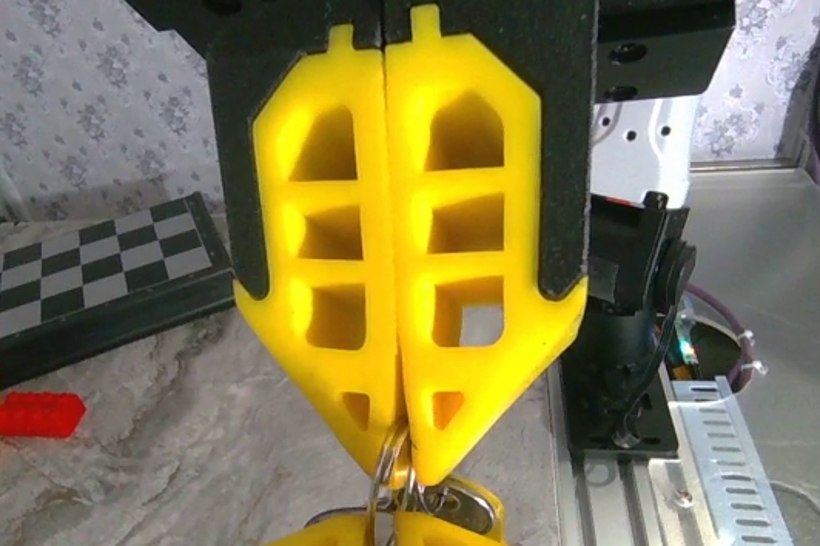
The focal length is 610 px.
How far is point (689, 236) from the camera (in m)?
0.58
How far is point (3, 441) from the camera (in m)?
0.49
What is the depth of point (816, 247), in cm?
54.4
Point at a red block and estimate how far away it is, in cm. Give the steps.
Pixel: (39, 414)
Edges: (38, 392), (38, 437)
Size in pixels = 437 − 392 = 45 px
True size ≈ 3.6 cm
Depth = focal length × true size / size in pixels = 610 × 3.6 / 45 = 48.8 cm
